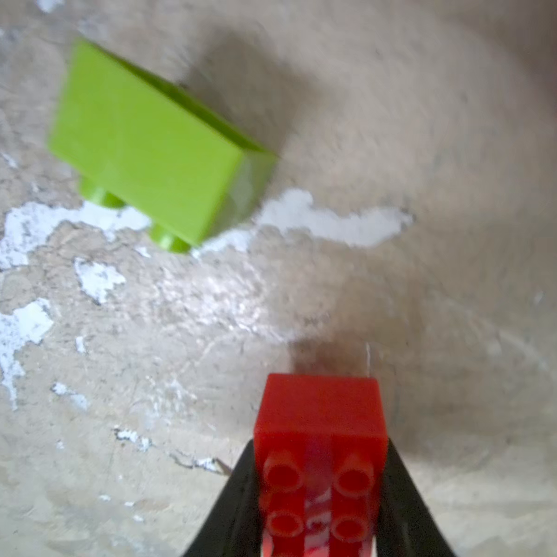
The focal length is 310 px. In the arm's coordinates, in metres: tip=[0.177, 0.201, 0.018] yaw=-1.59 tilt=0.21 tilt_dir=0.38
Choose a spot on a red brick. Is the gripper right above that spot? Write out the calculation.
Red brick: pixel (321, 414)
Spot straight below the gripper: (315, 456)
Offset right in the image ≈ 0.003 m
Offset up in the image ≈ 0.023 m
Image right, in the arm's axes = (cos(yaw), sin(yaw)) = (cos(-1.59), sin(-1.59)) = (-0.019, -1.000)
Image up, in the arm's axes = (-sin(yaw), cos(yaw)) = (1.000, -0.019)
Move = offset right * image right + offset up * image up = 0.003 * (-0.019, -1.000) + 0.023 * (1.000, -0.019) = (0.023, -0.003) m
New position = tip + move = (0.177, 0.201) + (0.023, -0.003) = (0.200, 0.198) m
Distance to move = sqrt(0.023^2 + (-0.003)^2) = 0.023 m
Lined up (within 0.02 m)? 0.023 >= 0.02, so no
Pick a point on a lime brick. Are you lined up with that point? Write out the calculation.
Lime brick: pixel (154, 145)
Spot straight below the gripper: (315, 456)
Offset right in the image ≈ -0.027 m
Offset up in the image ≈ 0.081 m
Image right, in the arm's axes = (cos(yaw), sin(yaw)) = (cos(-1.59), sin(-1.59)) = (-0.019, -1.000)
Image up, in the arm's axes = (-sin(yaw), cos(yaw)) = (1.000, -0.019)
Move = offset right * image right + offset up * image up = -0.027 * (-0.019, -1.000) + 0.081 * (1.000, -0.019) = (0.082, 0.025) m
New position = tip + move = (0.177, 0.201) + (0.082, 0.025) = (0.259, 0.226) m
Distance to move = sqrt(0.082^2 + 0.025^2) = 0.086 m
Lined up (within 0.02 m)? 0.086 >= 0.02, so no
